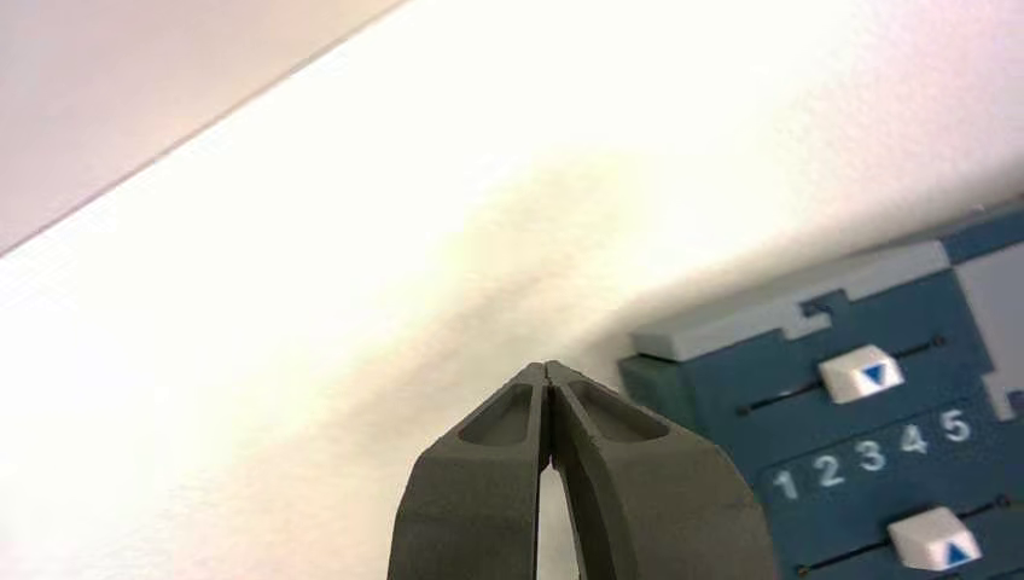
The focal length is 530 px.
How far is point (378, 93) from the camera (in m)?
0.281
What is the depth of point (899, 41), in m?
0.273
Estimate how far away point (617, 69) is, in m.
0.277
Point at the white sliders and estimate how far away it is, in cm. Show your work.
Location: (866, 373)
Opposite edges: (853, 351), (868, 396)
Apparent size = √((868 − 853)² + (396 − 351)²) = 47 px
Physical size ≈ 1.5 cm
Distance = focal length × physical size / apparent size = 530 × 1.5 / 47 = 16.9 cm
